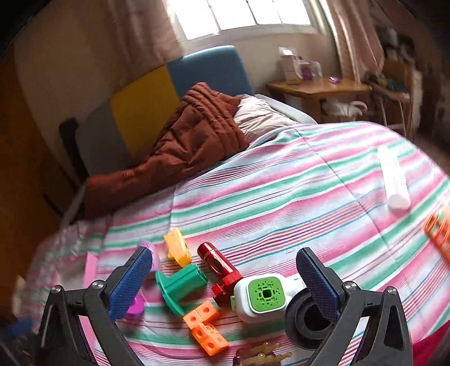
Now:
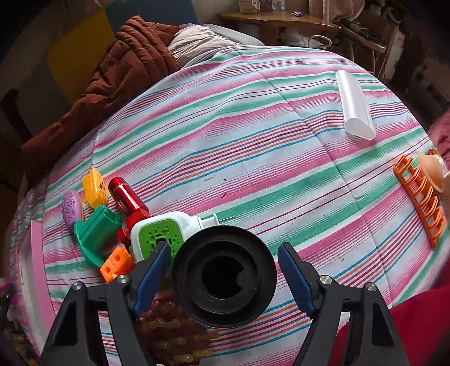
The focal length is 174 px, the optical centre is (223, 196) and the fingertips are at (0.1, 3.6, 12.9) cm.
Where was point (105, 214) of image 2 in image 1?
[198, 272]
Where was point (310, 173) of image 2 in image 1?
[363, 244]
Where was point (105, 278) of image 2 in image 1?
[189, 325]
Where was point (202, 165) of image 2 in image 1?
[284, 240]
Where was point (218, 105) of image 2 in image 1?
[292, 188]
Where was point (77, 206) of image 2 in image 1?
[155, 257]
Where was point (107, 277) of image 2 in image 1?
[192, 325]
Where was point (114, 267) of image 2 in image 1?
[201, 317]
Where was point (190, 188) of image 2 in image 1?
[275, 259]
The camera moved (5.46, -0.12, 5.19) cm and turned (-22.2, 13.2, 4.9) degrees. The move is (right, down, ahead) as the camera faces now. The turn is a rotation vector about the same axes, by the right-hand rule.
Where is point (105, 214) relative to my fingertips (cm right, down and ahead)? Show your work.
Same point in image 1: (198, 272)
Lens distortion: too large to triangulate
Estimated depth ~ 15.8 cm
Right of the camera ~ -13.1 cm
Down from the camera ~ 2.0 cm
Offset = (right, down, depth) - fingertips = (-13.1, 2.0, 15.8) - (0.1, 3.6, 12.9) = (-13.2, -1.6, 2.9) cm
Is that point where the fingertips would close? no
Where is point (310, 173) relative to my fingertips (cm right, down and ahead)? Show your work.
Same point in image 1: (363, 244)
Lens distortion: too large to triangulate
Estimated depth ~ 16.7 cm
Right of the camera ~ 9.2 cm
Down from the camera ~ -2.5 cm
Offset = (right, down, depth) - fingertips = (9.2, -2.5, 16.7) - (0.1, 3.6, 12.9) = (9.1, -6.1, 3.8) cm
Is that point where the fingertips would close? no
